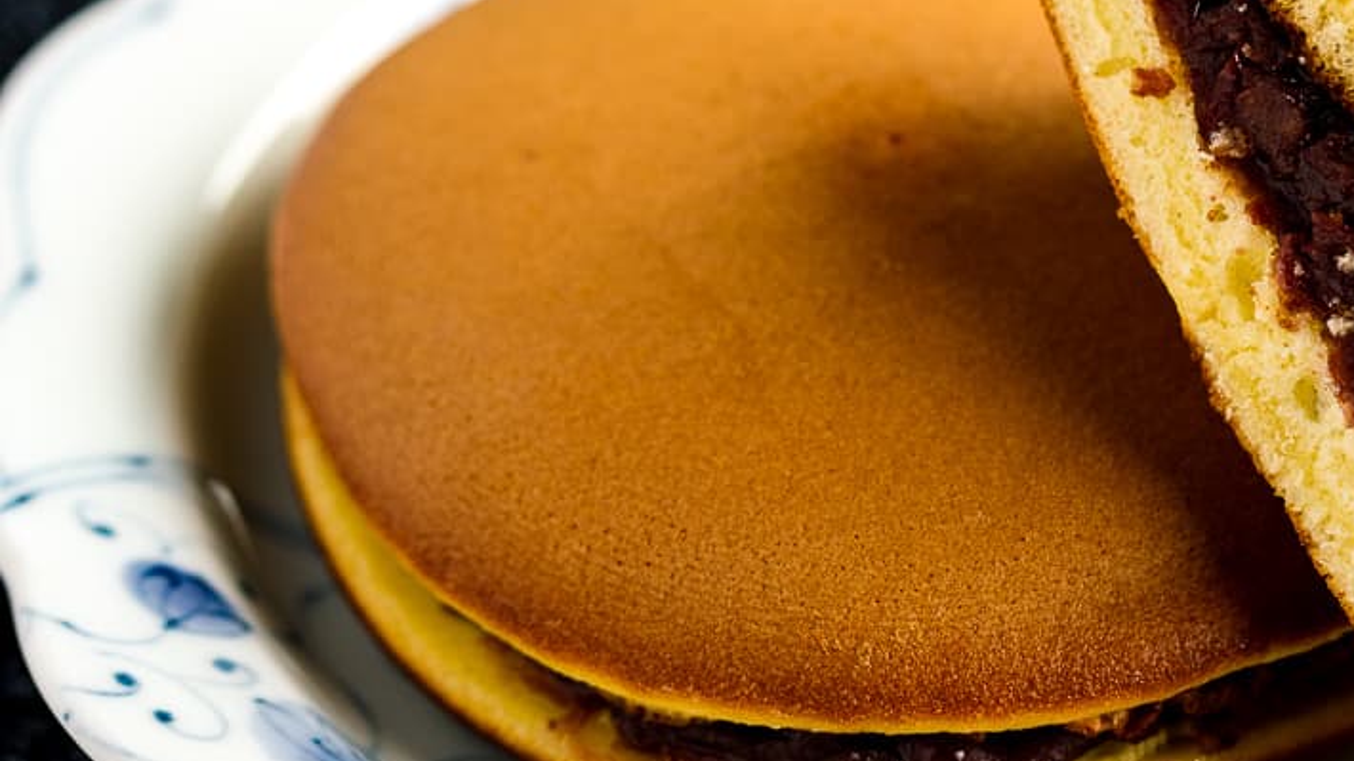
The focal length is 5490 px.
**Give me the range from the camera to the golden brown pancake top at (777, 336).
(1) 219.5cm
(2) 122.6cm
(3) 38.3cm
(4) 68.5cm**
3

